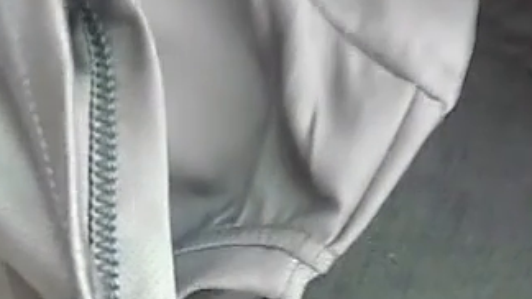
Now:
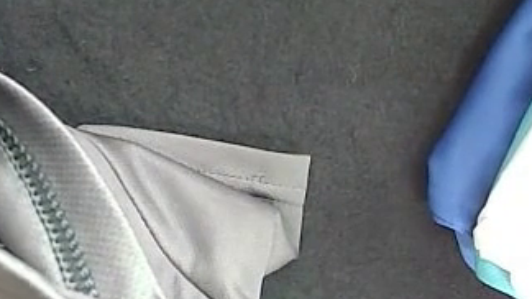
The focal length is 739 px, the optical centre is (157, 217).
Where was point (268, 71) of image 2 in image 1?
out of view
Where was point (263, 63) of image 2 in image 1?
out of view
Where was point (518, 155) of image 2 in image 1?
out of view
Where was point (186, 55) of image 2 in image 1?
out of view
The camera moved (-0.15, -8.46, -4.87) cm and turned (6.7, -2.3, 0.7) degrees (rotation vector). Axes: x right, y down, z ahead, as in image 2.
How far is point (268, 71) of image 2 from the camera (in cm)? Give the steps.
Same point in image 1: out of view, so can't triangulate
Depth: about 27.8 cm
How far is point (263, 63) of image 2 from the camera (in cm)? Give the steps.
Same point in image 1: out of view, so can't triangulate
Depth: about 27.8 cm
